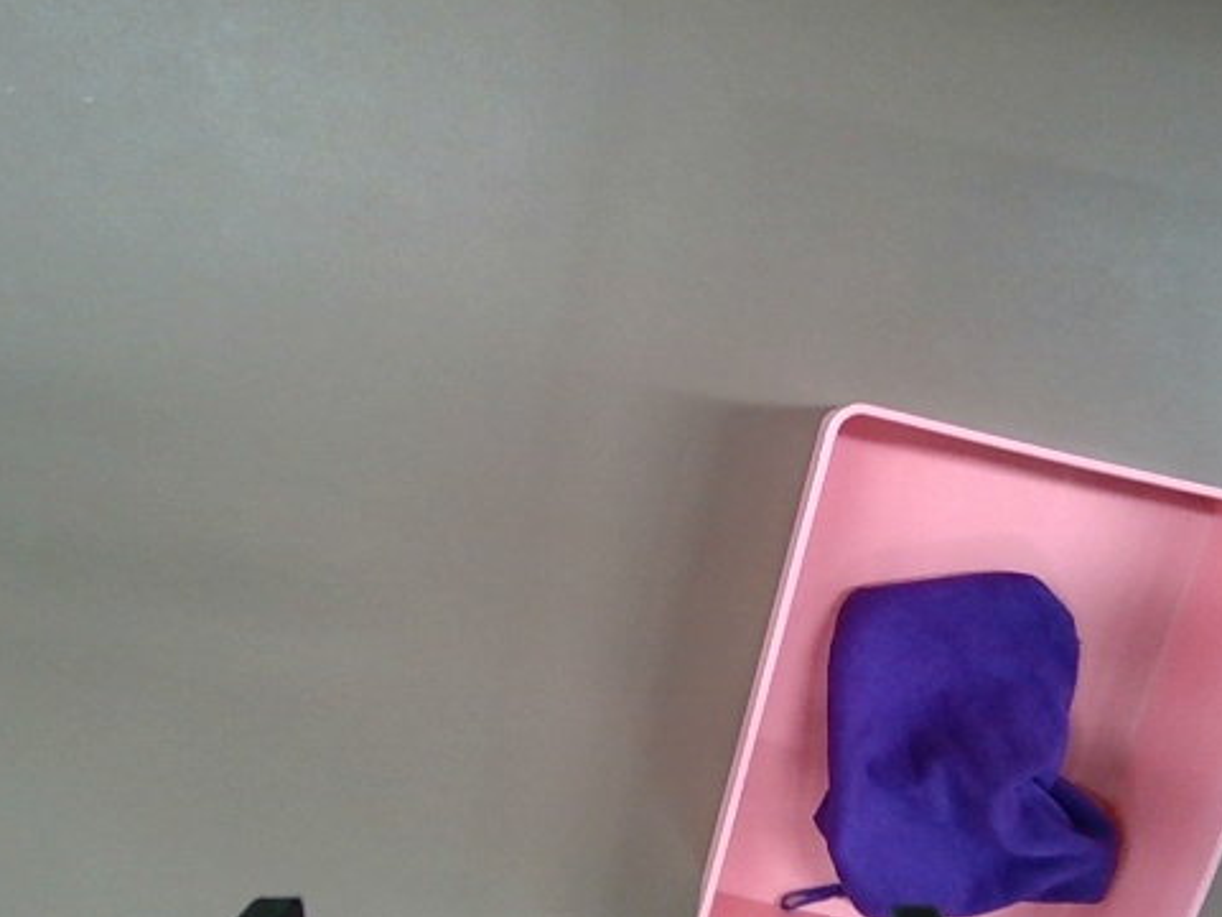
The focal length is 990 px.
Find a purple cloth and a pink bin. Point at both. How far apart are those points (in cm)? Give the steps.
Purple cloth: at (953, 816), depth ≈ 55.5 cm
Pink bin: at (1195, 587), depth ≈ 54.5 cm
Offset across the image ≈ 18.5 cm
Depth offset = 55.5 - 54.5 = 1.0 cm
Distance = √(offset across the image² + depth offset²) = √(18.5² + 1.0²) = 18.5 cm
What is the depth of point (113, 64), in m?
0.501
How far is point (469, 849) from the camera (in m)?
0.607
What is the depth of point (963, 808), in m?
0.553
